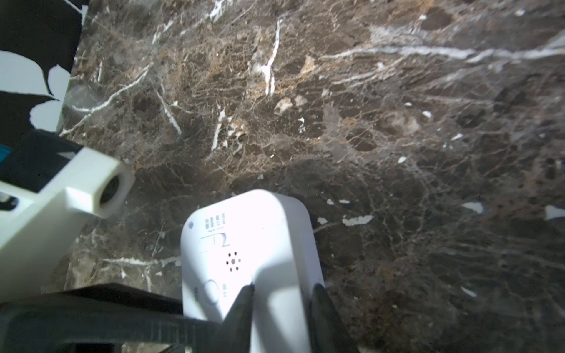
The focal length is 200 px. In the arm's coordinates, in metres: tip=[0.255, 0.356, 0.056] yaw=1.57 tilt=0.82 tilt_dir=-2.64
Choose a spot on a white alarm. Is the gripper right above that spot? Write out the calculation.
White alarm: at (248, 240)
Going straight down, the gripper lands at: (281, 294)
Error right in the picture ≈ -0.017 m
Error up in the picture ≈ 0.023 m
Picture right, in the arm's axes = (cos(yaw), sin(yaw)) = (cos(1.57), sin(1.57)) = (0.001, 1.000)
Picture up, in the arm's axes = (-sin(yaw), cos(yaw)) = (-1.000, 0.001)
Move = error right × picture right + error up × picture up = -0.017 × (0.001, 1.000) + 0.023 × (-1.000, 0.001) = (-0.023, -0.017) m
Target = tip + move = (0.255, 0.356) + (-0.023, -0.017) = (0.232, 0.339) m
Distance to move = √((-0.023)² + (-0.017)²) = 0.029 m
Lined up (within 0.02 m)? 0.029 ≥ 0.02, so no
